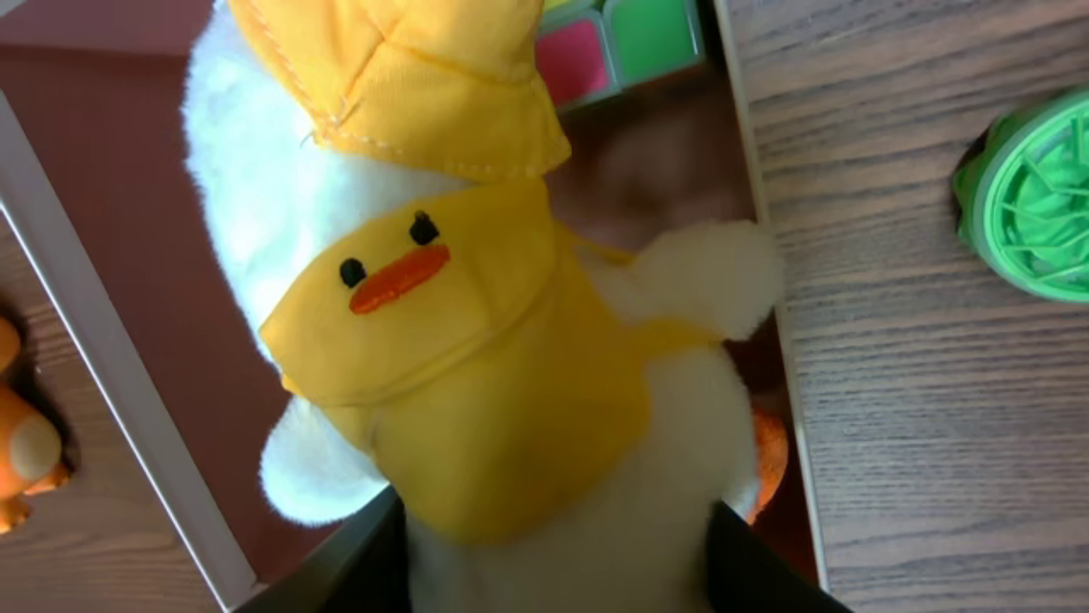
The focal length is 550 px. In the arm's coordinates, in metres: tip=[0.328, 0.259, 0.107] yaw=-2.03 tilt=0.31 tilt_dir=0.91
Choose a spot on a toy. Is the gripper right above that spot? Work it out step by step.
Toy: pixel (494, 349)
Going straight down, the gripper lands at: (637, 291)
Offset right in the image: about -0.002 m
Offset up in the image: about 0.037 m, ignoring height (the point only appears below the landing spot because of the viewpoint)
Image right, in the arm's axes = (cos(yaw), sin(yaw)) = (cos(-2.03), sin(-2.03)) = (-0.443, -0.896)
Image up, in the arm's axes = (-sin(yaw), cos(yaw)) = (0.896, -0.443)
Move = offset right * image right + offset up * image up = -0.002 * (-0.443, -0.896) + 0.037 * (0.896, -0.443) = (0.034, -0.015) m
Target = tip + move = (0.328, 0.259) + (0.034, -0.015) = (0.362, 0.244) m
Length of the move = sqrt(0.034^2 + (-0.015)^2) = 0.037 m
Lined up (within 0.02 m)? 0.037 >= 0.02, so no
